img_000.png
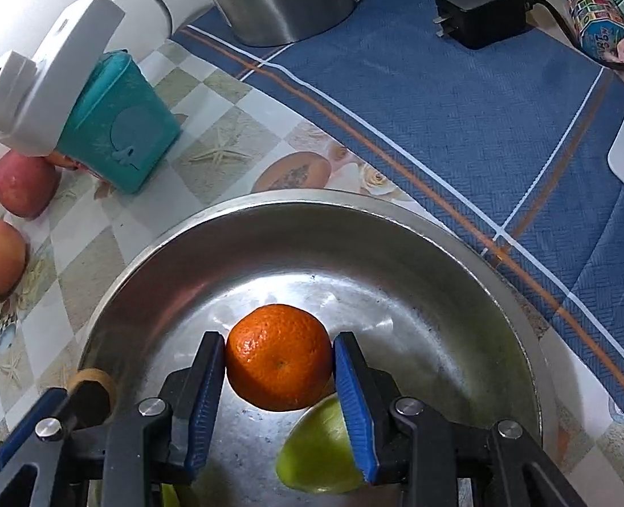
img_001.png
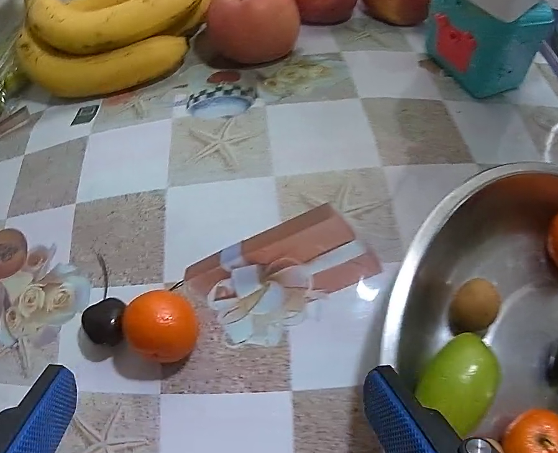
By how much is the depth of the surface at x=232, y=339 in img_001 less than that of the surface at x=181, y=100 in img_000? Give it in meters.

0.083 m

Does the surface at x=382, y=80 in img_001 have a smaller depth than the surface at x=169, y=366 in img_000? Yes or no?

no

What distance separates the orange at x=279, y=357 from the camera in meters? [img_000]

around 0.110 m

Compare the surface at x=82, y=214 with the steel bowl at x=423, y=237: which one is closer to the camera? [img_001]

the steel bowl at x=423, y=237

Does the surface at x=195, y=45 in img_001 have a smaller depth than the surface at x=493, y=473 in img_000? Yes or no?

no

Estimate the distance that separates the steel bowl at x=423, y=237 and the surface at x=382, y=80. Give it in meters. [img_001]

around 0.151 m

